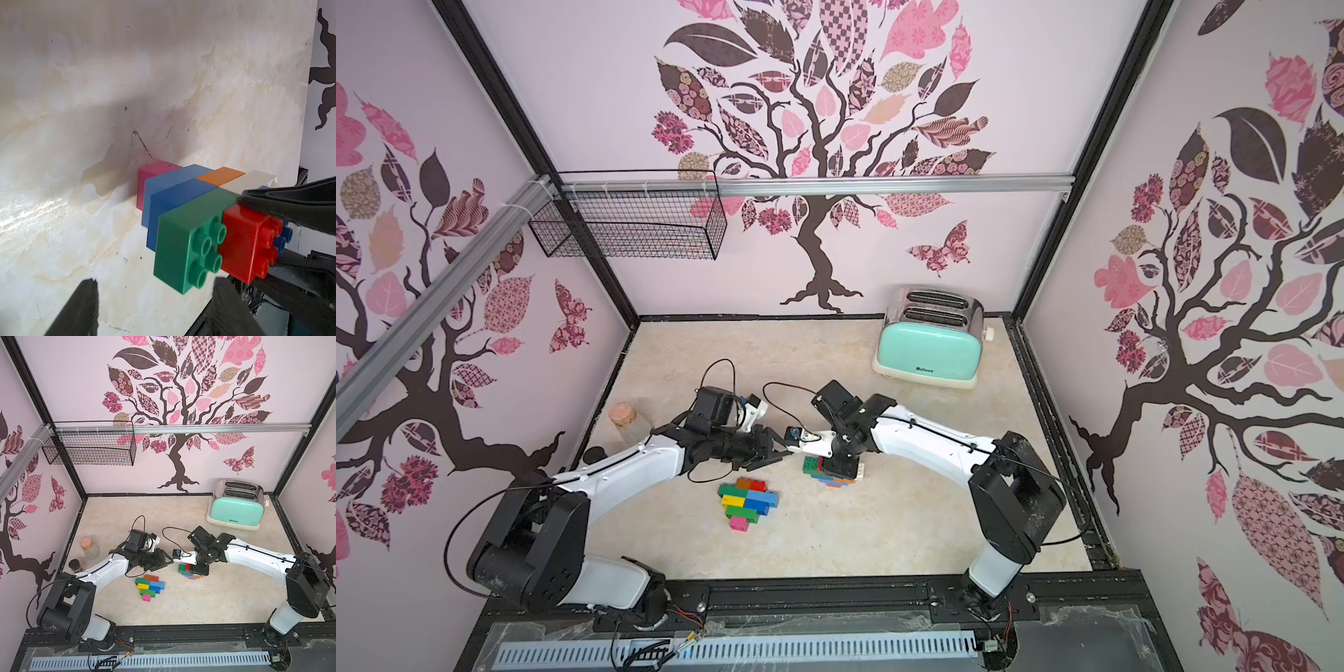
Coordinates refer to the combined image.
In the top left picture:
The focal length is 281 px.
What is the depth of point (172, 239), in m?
0.13
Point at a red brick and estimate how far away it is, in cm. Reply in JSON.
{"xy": [247, 243], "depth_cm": 14.4}
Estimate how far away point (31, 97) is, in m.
0.14
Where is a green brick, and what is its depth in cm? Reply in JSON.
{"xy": [190, 243], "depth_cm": 12.9}
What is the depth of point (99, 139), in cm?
17.6
